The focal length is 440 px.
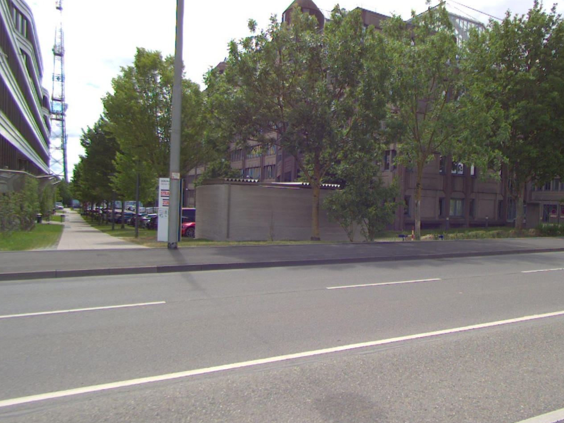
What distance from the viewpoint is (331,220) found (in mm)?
19931

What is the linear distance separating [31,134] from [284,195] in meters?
50.3

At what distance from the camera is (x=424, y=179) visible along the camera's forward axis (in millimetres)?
36043

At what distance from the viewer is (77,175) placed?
180 ft

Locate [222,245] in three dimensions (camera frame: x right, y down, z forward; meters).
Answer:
(-1.79, 1.00, 13.52)

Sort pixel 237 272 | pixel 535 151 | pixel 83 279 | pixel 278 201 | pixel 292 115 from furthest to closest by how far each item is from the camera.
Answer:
pixel 535 151 → pixel 278 201 → pixel 292 115 → pixel 237 272 → pixel 83 279

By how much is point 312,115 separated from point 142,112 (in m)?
6.88

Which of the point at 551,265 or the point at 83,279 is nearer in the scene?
the point at 83,279

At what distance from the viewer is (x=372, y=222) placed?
18.0 metres

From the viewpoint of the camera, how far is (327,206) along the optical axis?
17668mm

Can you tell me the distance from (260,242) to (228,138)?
16.0 ft

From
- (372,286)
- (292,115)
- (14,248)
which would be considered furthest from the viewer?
(292,115)

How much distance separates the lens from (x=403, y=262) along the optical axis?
39.6ft

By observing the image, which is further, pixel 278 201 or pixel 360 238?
pixel 278 201

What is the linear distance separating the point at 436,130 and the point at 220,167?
44582 mm

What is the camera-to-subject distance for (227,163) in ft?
209

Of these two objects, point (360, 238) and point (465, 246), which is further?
point (360, 238)

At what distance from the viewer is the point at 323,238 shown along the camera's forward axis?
16813mm

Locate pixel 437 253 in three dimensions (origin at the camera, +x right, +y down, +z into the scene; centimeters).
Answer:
(509, 132, 1405)

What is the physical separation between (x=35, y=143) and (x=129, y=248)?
201 feet

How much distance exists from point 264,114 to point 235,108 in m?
1.09

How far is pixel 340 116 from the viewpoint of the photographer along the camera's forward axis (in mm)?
15868

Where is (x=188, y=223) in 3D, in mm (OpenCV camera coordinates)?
(-5308, 662, 25647)
